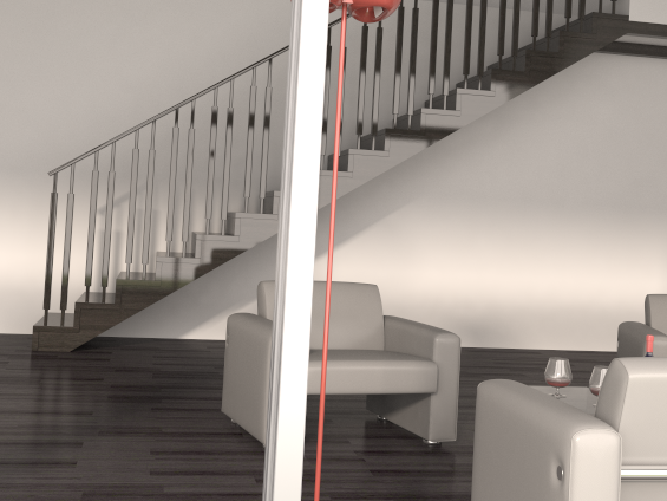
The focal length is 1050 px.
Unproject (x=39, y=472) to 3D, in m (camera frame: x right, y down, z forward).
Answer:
(-1.14, 0.85, 4.19)

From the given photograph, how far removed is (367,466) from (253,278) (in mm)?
4438

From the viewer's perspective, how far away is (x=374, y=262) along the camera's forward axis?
9008mm

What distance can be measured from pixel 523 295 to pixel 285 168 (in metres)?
7.31

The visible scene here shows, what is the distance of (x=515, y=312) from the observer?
923cm

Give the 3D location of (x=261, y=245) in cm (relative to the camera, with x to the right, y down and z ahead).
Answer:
(-60, -5, 884)

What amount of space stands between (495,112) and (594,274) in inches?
67.4

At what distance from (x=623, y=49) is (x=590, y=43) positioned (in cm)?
113

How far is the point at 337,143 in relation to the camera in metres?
3.31

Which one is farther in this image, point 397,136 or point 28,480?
point 397,136

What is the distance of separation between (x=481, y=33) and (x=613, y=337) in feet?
10.3

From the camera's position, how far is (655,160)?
9.41m

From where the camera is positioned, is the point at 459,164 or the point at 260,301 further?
the point at 459,164

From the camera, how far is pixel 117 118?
8.61 m

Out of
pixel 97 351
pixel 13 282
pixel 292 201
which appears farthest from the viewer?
pixel 13 282

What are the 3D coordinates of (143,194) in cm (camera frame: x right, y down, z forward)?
(-156, -46, 867)

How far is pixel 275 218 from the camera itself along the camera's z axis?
785 cm

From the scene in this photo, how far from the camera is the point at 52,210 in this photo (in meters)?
7.60

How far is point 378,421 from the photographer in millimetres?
5557

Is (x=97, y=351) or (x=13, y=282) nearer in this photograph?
(x=97, y=351)

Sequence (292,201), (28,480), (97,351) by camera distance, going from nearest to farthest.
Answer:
(292,201), (28,480), (97,351)

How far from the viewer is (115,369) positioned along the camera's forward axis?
693cm

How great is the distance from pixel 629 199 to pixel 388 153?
2.68m
